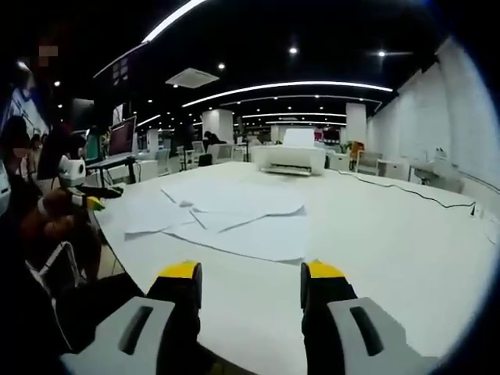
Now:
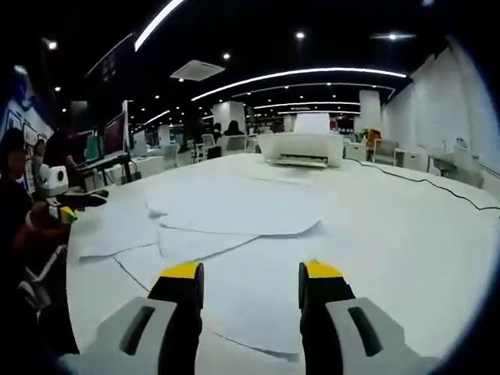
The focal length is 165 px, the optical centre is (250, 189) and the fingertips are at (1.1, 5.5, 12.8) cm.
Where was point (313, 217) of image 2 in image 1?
[302, 216]
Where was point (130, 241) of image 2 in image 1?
[171, 221]
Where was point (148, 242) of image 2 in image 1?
[188, 221]
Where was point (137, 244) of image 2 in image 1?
[179, 223]
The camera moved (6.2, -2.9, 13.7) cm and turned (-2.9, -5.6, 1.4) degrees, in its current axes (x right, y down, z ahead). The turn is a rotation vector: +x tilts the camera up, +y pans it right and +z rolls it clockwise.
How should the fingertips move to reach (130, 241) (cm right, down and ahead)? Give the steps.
Match in image 1: (171, 221)
Lens distortion: too large to triangulate
Estimated depth ~ 21.7 cm
Right of the camera ~ -20.5 cm
Down from the camera ~ 8.7 cm
Offset = (right, down, depth) - fingertips = (-20.5, 8.7, 21.7) - (1.1, 5.5, 12.8) = (-21.6, 3.2, 8.9) cm
Is that point where the fingertips would close? no
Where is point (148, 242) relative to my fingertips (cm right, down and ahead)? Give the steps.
Match in image 1: (188, 221)
Lens distortion: too large to triangulate
Estimated depth ~ 21.7 cm
Right of the camera ~ -16.2 cm
Down from the camera ~ 8.4 cm
Offset = (right, down, depth) - fingertips = (-16.2, 8.4, 21.7) - (1.1, 5.5, 12.8) = (-17.3, 2.9, 8.9) cm
Is that point where the fingertips would close? no
